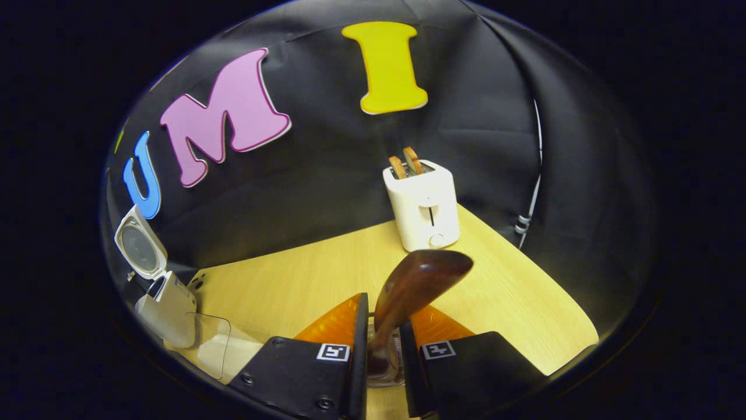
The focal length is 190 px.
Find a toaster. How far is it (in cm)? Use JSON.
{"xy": [422, 205], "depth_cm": 29.8}
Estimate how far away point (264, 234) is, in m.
0.49
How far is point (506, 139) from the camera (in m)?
0.35
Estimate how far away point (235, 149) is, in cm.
30.6
